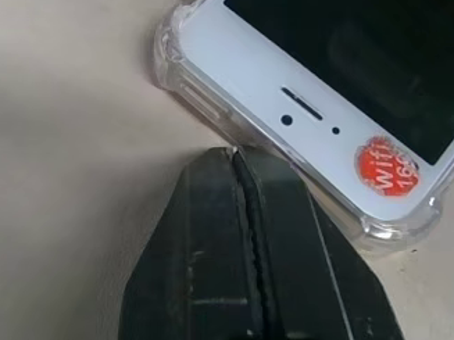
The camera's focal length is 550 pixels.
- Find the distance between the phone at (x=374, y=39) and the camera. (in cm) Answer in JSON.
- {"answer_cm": 10.8}
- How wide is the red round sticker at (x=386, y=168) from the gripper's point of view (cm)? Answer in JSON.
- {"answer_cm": 1.1}
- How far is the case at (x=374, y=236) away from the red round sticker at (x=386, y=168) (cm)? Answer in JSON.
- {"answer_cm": 1.3}
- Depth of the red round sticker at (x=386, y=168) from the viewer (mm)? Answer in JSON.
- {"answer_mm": 97}
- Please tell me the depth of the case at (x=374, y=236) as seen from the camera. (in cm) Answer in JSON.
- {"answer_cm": 9.3}
